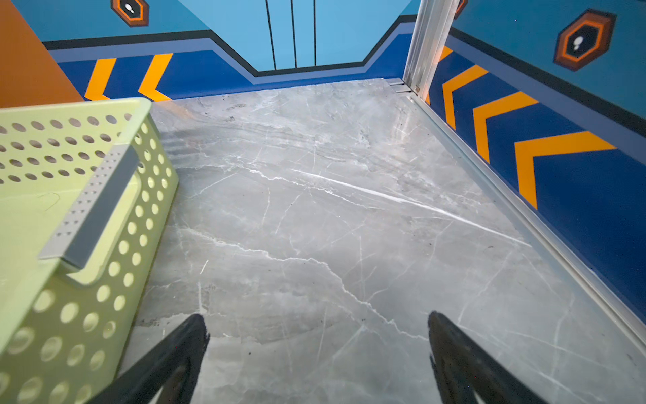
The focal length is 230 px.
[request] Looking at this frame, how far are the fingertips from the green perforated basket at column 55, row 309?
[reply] About 0.123 m
